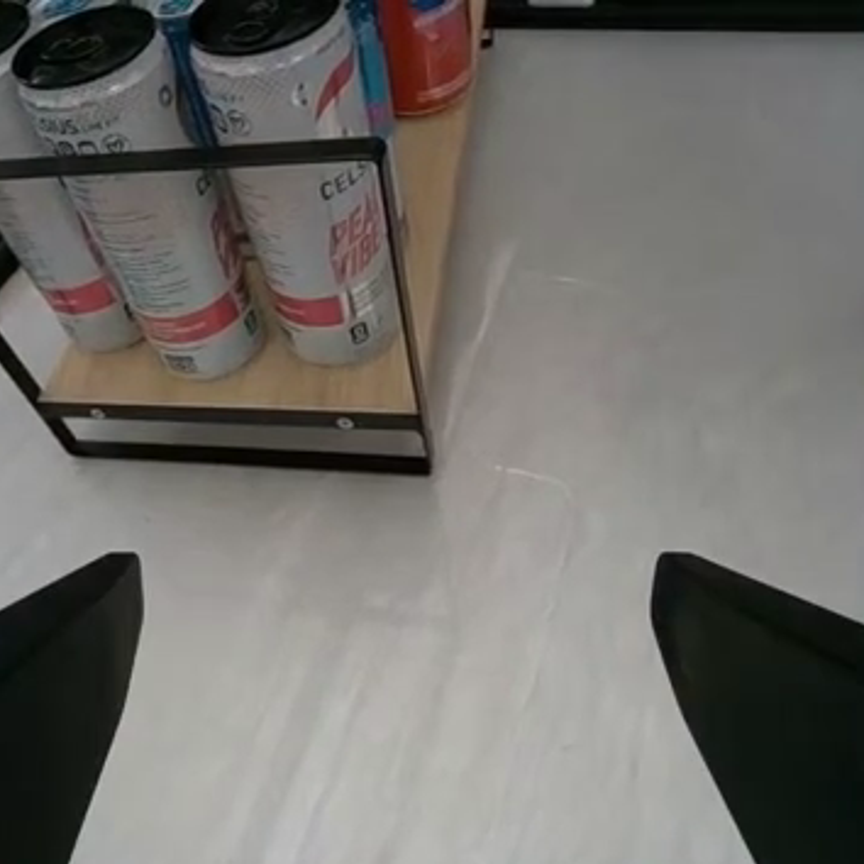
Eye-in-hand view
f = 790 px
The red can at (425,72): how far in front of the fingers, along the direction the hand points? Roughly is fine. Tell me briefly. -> Around 399 millimeters to go.
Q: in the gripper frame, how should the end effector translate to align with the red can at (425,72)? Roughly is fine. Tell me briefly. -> Correction is 51 millimeters right and 104 millimeters up.
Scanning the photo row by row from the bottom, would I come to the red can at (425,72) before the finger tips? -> No.
